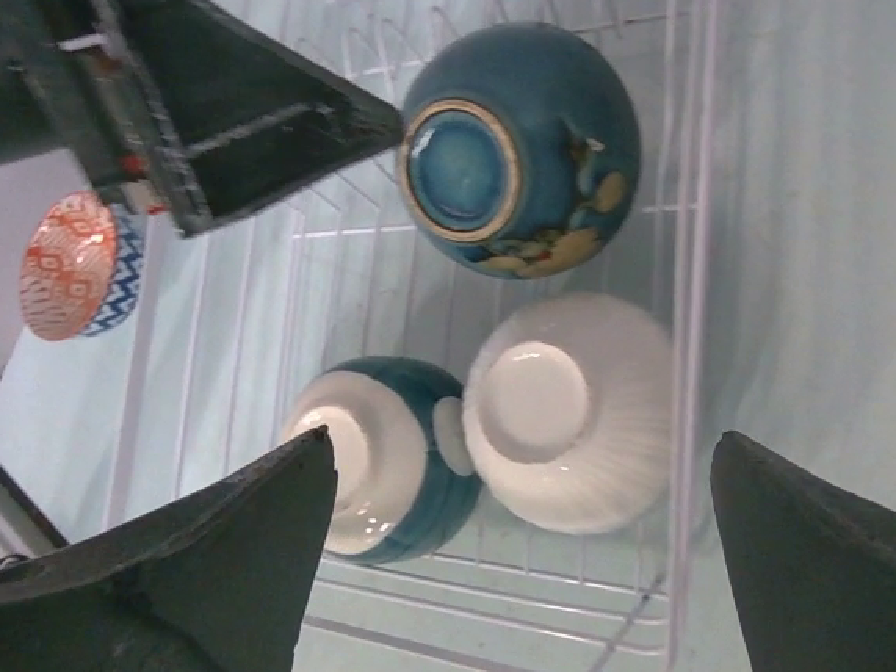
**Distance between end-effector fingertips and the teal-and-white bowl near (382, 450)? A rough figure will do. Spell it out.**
One hundred eighty-eight millimetres

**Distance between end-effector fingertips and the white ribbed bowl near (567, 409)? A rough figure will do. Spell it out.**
One hundred twenty-nine millimetres

